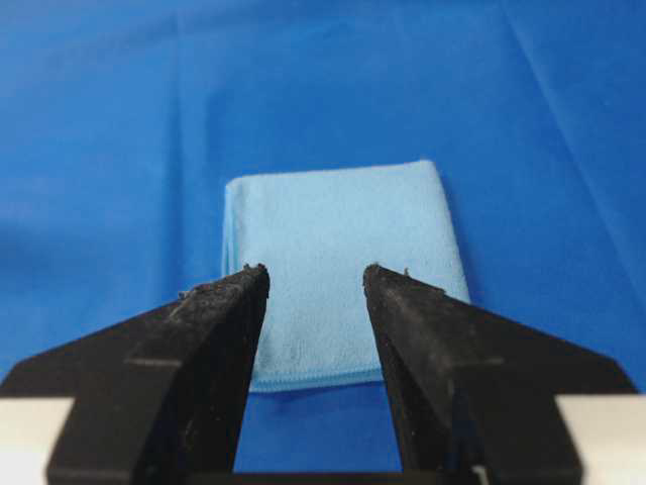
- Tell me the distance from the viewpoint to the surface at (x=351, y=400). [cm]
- 35.8 centimetres
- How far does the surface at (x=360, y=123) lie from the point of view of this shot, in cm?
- 47.9 centimetres
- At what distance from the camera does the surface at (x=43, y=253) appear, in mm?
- 432 millimetres
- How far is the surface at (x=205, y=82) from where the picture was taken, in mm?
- 518 millimetres
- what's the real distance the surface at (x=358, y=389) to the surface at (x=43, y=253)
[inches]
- 9.0 inches
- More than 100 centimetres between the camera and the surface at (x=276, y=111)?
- No
